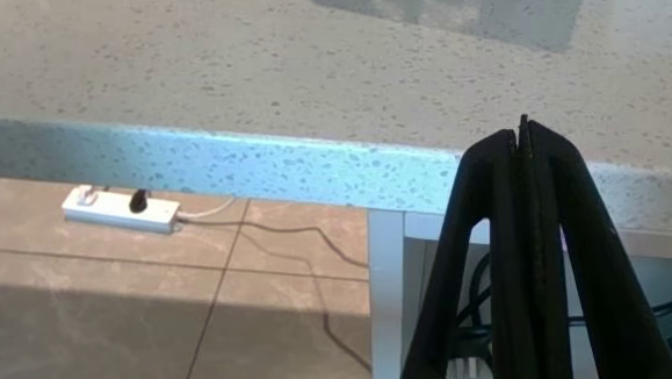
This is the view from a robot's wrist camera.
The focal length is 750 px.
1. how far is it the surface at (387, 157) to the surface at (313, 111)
4.2 cm
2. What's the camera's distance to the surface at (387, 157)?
33.8 cm
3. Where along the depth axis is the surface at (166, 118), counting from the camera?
35.7 cm
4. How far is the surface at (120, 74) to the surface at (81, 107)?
2.5 cm
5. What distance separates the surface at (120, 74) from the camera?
37.9 cm
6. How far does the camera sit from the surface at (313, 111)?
35.4 cm
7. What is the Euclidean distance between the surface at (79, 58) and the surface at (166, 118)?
6.5 cm
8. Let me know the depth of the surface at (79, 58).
38.9 cm
